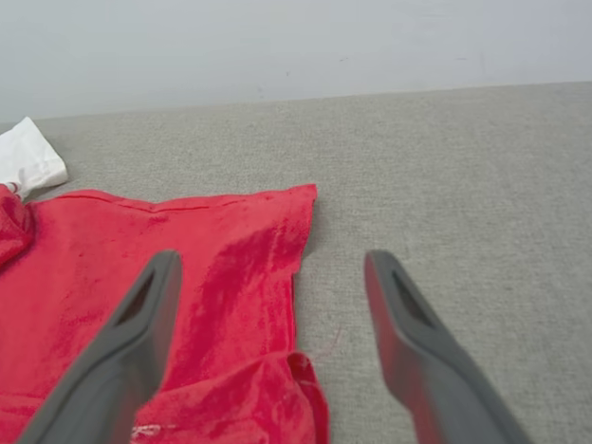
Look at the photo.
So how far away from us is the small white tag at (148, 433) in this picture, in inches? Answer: Approximately 7.0 inches.
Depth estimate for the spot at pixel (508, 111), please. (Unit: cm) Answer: Close to 37.4 centimeters.
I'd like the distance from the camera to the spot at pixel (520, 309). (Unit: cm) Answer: About 21.7 centimeters.
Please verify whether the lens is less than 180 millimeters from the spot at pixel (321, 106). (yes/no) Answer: no
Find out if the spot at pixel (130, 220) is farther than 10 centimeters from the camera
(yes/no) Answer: yes
